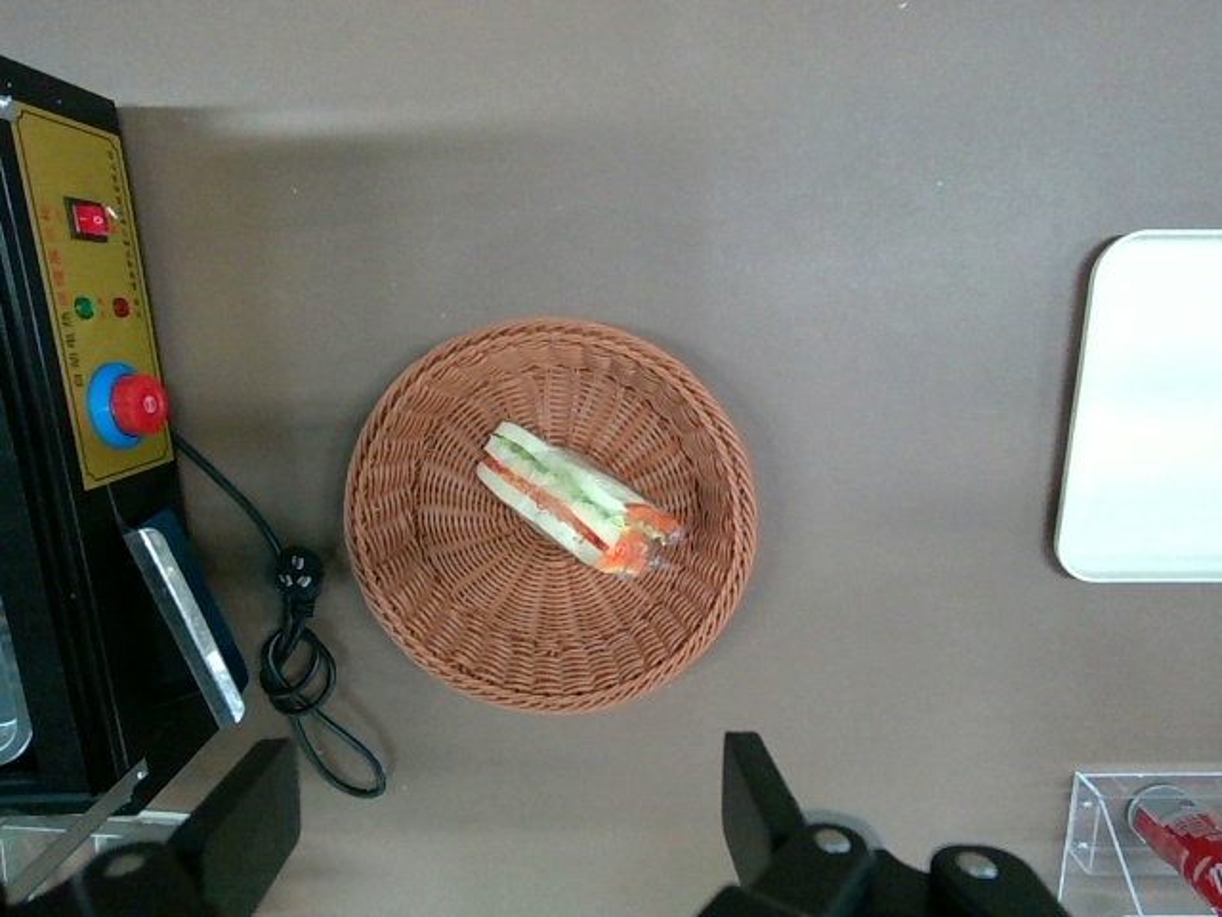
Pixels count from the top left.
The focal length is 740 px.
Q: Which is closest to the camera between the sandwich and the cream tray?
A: the sandwich
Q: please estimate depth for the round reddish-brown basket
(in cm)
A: approx. 57.0 centimetres
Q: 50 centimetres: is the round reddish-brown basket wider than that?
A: no
